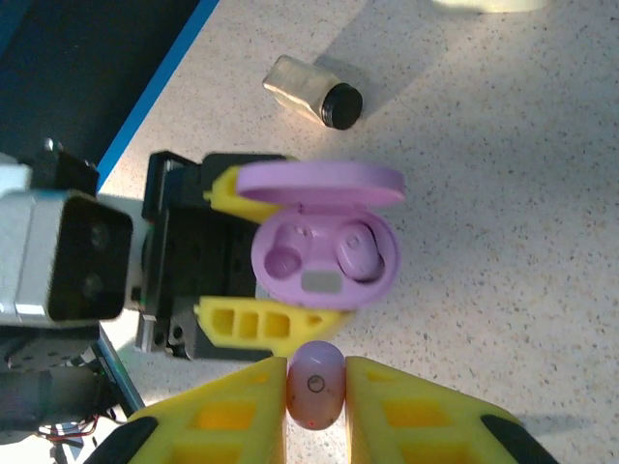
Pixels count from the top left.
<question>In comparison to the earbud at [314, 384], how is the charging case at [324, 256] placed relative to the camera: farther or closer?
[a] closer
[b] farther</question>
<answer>b</answer>
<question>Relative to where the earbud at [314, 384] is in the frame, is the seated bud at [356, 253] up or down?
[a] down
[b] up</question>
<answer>b</answer>
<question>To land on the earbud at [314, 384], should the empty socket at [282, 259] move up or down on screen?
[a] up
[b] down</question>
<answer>b</answer>
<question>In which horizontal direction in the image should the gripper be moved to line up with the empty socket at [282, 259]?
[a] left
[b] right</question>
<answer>a</answer>
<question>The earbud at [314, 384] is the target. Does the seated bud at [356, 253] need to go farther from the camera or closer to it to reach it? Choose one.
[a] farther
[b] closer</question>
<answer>b</answer>
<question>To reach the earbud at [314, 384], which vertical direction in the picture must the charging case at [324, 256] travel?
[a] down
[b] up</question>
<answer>a</answer>
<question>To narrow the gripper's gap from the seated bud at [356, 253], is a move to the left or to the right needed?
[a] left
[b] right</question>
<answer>b</answer>
